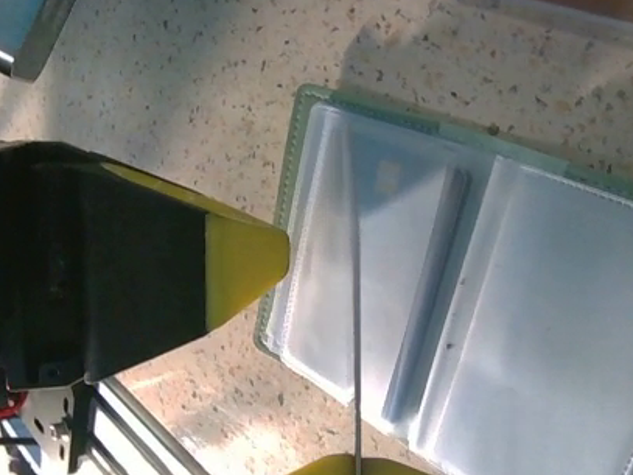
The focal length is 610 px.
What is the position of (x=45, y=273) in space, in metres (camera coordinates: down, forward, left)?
(0.010, 0.165, 0.071)

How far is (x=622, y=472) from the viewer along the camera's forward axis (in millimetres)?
143

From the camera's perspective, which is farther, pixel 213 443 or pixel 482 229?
pixel 213 443

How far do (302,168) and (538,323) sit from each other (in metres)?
0.097

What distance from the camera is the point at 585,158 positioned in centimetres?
15.4

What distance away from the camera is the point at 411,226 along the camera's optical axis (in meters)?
0.182

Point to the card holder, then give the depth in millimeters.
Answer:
[585, 351], 148 millimeters

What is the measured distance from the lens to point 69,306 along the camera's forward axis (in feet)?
0.551

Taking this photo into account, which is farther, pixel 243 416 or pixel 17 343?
pixel 243 416

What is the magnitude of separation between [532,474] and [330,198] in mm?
105

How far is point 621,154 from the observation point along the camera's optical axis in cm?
14.7

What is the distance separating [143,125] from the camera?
0.998ft

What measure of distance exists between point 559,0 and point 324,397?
15.4 centimetres

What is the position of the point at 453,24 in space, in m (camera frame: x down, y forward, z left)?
(-0.063, 0.179, -0.040)

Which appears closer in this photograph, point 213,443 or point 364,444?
point 364,444

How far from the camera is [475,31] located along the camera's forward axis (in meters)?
0.174

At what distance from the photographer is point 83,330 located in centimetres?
16.9

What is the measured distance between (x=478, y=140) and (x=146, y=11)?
0.629 feet
